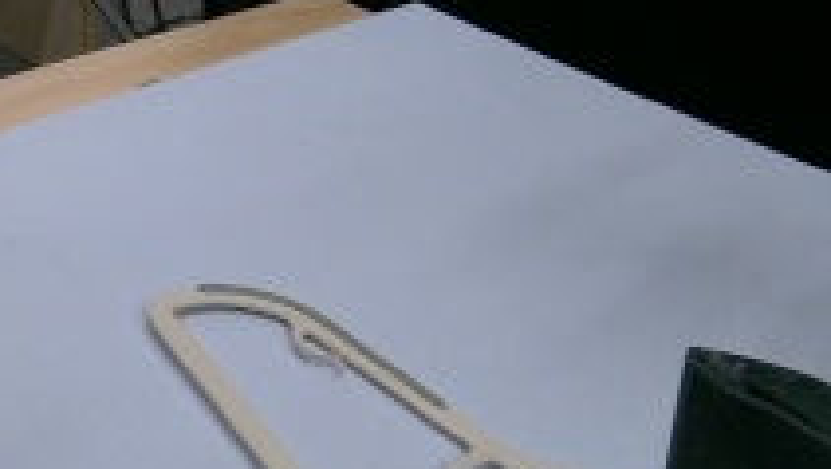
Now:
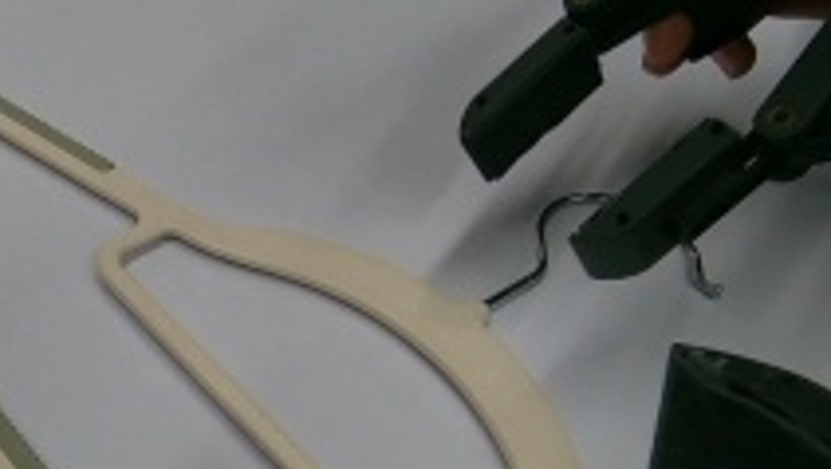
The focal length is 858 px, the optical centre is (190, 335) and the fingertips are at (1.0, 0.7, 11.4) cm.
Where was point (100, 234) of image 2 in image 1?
[442, 456]
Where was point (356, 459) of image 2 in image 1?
out of view
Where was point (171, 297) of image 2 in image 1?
out of view
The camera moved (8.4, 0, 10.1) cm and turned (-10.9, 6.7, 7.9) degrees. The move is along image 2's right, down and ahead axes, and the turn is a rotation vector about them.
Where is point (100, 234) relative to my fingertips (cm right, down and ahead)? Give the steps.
Same point in image 1: (442, 456)
Lens distortion: small
Without the rotation = (442, 456) rotated by (10.9, -6.7, -7.9) degrees = (338, 263)
Disparity in x = 338 − 100 = 238 px
Pixels from centre = 338 − 190 = 148 px
Depth = (focal length × move right − pixels from centre × move ahead) ÷ disparity = (858 × 8.4 − 148 × 10.1) ÷ 238 = (7207.2 − 1494.8) ÷ 238 = 5712.4 ÷ 238 = 24.0 cm
Right of the camera = (x − centre x) × depth ÷ focal length = (100 − 190) × 24.0 ÷ 858 = -2.5 cm
Down from the camera = (y − centre y) × depth ÷ focal length = (234 − 335) × 24.0 ÷ 858 = -2.8 cm
From the fingertips = (right, down, depth) − fingertips = (-2.5, -2.8, 24.0) − (1.0, 0.7, 11.4) = (-3.5, -3.5, 12.6) cm
If I closed now, would that point be between the fingertips? no
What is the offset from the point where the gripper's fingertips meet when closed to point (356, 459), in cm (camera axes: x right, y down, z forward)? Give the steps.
Same point in image 1: out of view, so can't triangulate
Estimated depth ≈ 19.9 cm
Right of the camera = (x − centre x) × depth ÷ focal length = (356 − 190) × 19.9 ÷ 858 = 3.9 cm
Down from the camera = (y − centre y) × depth ÷ focal length = (459 − 335) × 19.9 ÷ 858 = 2.9 cm
From the fingertips = (right, down, depth) − fingertips = (3.9, 2.9, 19.9) − (1.0, 0.7, 11.4) = (2.9, 2.2, 8.5) cm
If I closed now, would that point be between the fingertips? no
